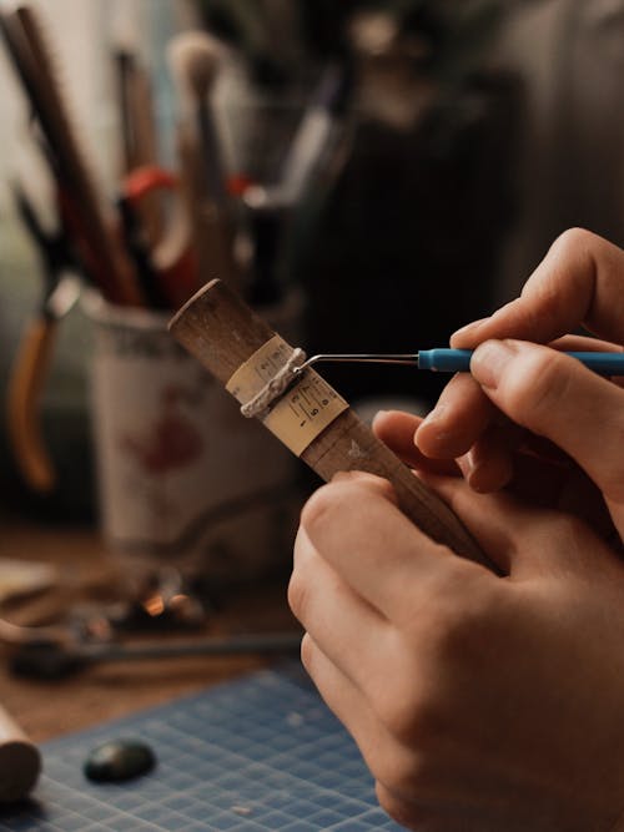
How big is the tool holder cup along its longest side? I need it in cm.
10.8

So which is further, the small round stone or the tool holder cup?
tool holder cup

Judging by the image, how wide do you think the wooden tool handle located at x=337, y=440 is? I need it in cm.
1.8

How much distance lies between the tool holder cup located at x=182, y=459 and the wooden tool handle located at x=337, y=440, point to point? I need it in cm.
19.7

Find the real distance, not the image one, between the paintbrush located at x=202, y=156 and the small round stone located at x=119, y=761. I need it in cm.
21.4

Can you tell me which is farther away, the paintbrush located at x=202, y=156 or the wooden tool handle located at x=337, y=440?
paintbrush

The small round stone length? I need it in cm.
2.0

